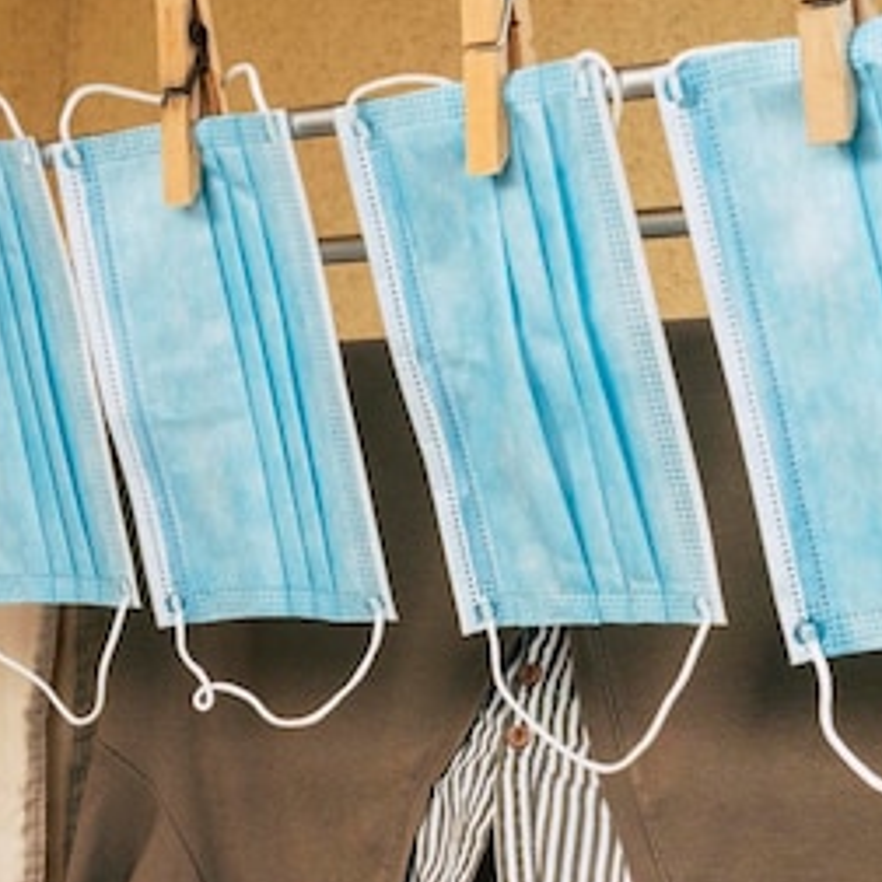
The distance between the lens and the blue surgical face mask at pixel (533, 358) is 1.093m.
